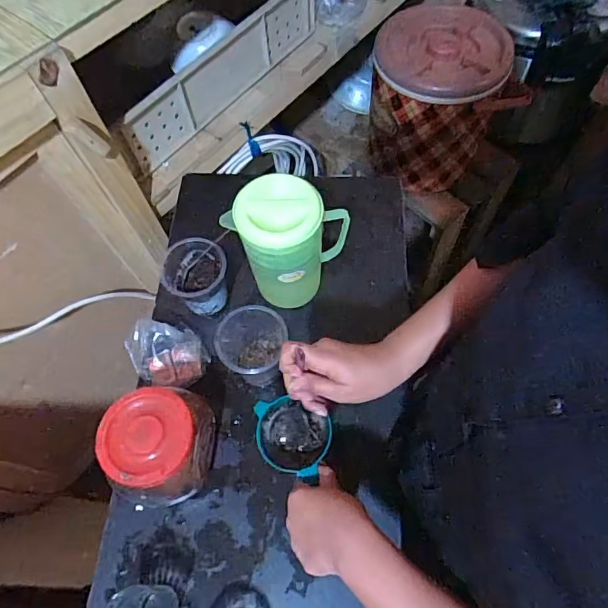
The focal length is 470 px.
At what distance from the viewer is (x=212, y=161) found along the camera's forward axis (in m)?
0.952

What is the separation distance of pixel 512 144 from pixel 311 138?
0.637 m

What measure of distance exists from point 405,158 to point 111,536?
0.871m

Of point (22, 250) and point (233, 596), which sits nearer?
point (233, 596)

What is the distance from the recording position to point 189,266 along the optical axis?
26.03 inches

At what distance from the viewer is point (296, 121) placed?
156.6 cm

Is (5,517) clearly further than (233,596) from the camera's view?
Yes

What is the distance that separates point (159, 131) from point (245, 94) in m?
0.209

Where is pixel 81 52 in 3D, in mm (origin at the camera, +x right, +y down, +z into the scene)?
(-293, -331, 612)

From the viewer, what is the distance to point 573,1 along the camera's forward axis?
99.2 centimetres

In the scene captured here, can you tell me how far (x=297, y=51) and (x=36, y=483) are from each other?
1.117 m

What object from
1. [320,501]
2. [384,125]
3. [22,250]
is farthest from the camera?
[384,125]

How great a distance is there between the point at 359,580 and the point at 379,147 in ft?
2.887

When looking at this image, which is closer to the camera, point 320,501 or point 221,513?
point 320,501

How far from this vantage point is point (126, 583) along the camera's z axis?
58.8 centimetres

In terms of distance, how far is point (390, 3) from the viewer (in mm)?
1105

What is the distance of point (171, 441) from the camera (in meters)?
0.536

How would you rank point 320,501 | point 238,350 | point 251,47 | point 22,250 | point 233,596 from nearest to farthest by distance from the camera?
1. point 320,501
2. point 233,596
3. point 238,350
4. point 22,250
5. point 251,47

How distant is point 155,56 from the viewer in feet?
3.238

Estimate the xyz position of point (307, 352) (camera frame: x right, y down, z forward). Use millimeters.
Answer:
(4, 47, 468)

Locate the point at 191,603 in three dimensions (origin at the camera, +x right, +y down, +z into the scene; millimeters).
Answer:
(-132, 351, 583)

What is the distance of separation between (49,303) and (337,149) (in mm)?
973

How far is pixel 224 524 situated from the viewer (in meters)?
0.620
